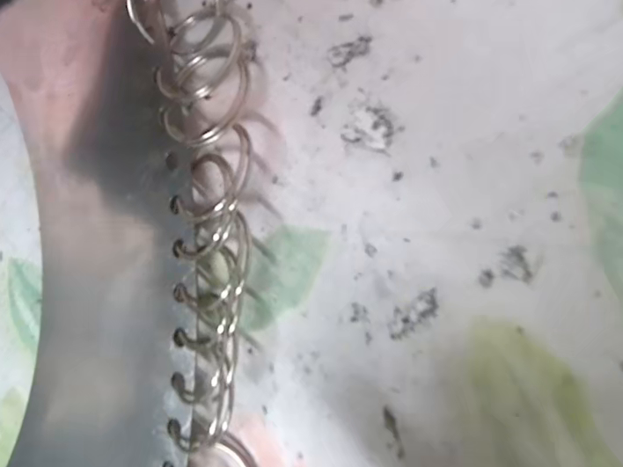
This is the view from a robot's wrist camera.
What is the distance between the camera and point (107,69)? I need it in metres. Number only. 0.147
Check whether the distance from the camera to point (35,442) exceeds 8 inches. No.
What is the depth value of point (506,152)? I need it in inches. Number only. 4.5
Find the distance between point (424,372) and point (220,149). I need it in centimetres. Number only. 6.3
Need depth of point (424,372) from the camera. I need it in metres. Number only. 0.123
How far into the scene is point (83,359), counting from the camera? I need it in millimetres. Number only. 153
